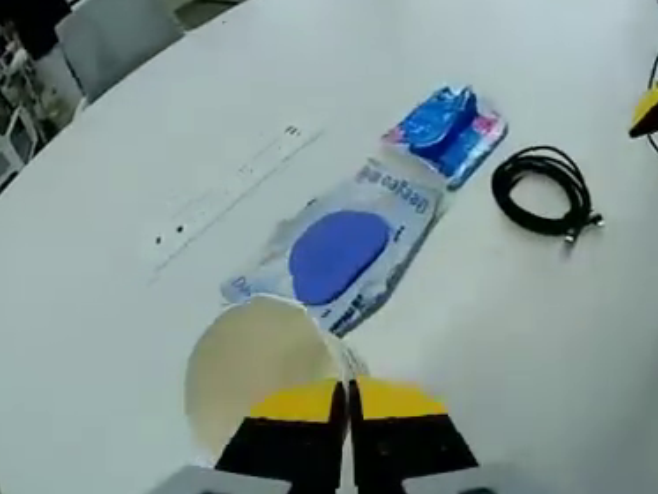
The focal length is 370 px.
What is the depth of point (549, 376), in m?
0.257
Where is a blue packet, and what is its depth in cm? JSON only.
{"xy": [447, 131], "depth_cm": 40.1}
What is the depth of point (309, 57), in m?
0.601
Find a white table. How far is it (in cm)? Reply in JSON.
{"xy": [142, 325], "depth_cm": 35.5}
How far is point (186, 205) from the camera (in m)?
0.446
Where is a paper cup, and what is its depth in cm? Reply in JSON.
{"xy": [260, 364], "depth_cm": 14.2}
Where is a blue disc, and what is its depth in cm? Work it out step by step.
Position in the image: (339, 254)
Edges: (294, 291), (372, 214)
Size in the image = sqrt((372 - 294)**2 + (291 - 214)**2) = 110 px
Real size ~ 10.7 cm
Distance from the camera = focal length * real size / size in the image = 370 * 10.7 / 110 = 36.0 cm
